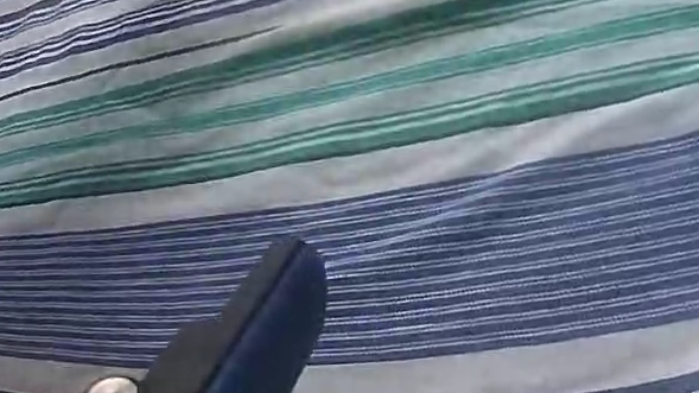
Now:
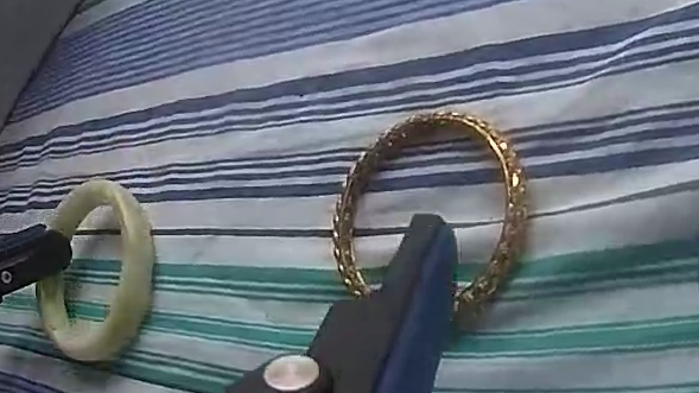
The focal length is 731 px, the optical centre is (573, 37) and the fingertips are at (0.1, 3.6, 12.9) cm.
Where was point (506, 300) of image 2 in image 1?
[365, 53]
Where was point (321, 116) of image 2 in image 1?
out of view
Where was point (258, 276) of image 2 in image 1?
[157, 85]
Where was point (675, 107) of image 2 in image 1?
out of view
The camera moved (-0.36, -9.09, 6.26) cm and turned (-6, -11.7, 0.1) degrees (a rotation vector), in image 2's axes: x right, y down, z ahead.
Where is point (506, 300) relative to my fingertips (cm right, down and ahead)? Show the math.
Match in image 1: (365, 53)
Lens distortion: small
Corrected for the turn = (365, 53) rotated by (6, 11.7, -0.1) degrees = (519, -23)
Parallax in y = -23 - 300 = -323 px
Pixels from centre = -23 - 37 = -60 px
Depth = (focal length * move down - pixels from centre * move ahead) / parallax = (731 * (-9.09) - (-60) * 6.26) / (-323) = (-6644.79 - (-375.6)) / (-323) = -6269.19 / (-323) = 19.4 cm
Right of the camera: about -1.9 cm
Down from the camera: about 7.3 cm
Offset = (right, down, depth) - fingertips = (-1.9, 7.3, 19.4) - (0.1, 3.6, 12.9) = (-2.0, 3.7, 6.5) cm
Is that point where the fingertips would close? no
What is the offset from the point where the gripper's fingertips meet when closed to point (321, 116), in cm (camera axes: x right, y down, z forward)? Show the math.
Match in image 1: out of view, so can't triangulate
Depth: about 25.0 cm
Right of the camera: about -9.1 cm
Down from the camera: about 2.8 cm
Offset = (right, down, depth) - fingertips = (-9.1, 2.8, 25.0) - (0.1, 3.6, 12.9) = (-9.2, -0.8, 12.1) cm
Is that point where the fingertips would close? no
